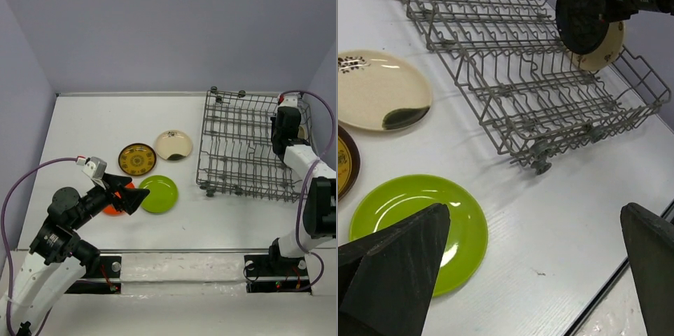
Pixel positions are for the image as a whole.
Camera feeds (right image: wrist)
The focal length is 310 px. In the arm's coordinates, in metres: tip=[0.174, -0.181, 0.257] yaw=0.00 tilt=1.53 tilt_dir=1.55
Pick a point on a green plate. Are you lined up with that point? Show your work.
Green plate: at (466, 225)
Where the gripper would land, going straight down: (441, 315)
Error right in the picture: about 0.011 m
Error up in the picture: about 0.105 m
Picture right, in the arm's axes = (cos(yaw), sin(yaw)) = (cos(0.00), sin(0.00)) = (1.000, 0.000)
Picture up, in the arm's axes = (-sin(yaw), cos(yaw)) = (0.000, 1.000)
Move = error right * picture right + error up * picture up = 0.011 * (1.000, 0.000) + 0.105 * (0.000, 1.000) = (0.011, 0.105) m
Goal = tip + move = (0.174, -0.181) + (0.011, 0.105) = (0.185, -0.076) m
Distance to move = sqrt(0.011^2 + 0.105^2) = 0.106 m
Lined up (within 0.02 m)? 0.106 >= 0.02, so no
